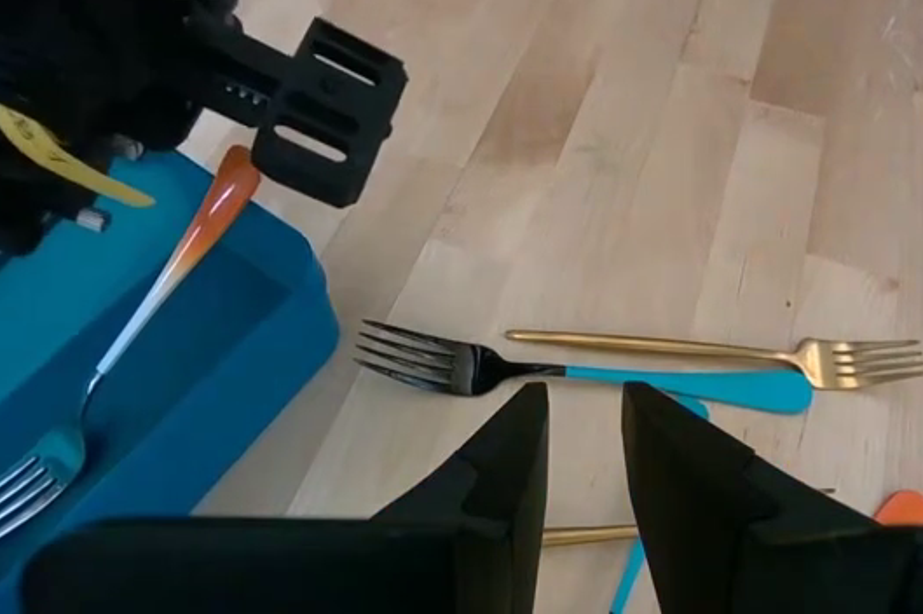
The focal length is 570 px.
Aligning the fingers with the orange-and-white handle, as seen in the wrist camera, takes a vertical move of 2.6 centimetres up.
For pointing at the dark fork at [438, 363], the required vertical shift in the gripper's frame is down.
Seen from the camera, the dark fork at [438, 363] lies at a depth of 26.0 centimetres.
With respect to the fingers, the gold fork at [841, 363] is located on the right.
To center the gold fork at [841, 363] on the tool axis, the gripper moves 13.5 centimetres right and 6.0 centimetres down.
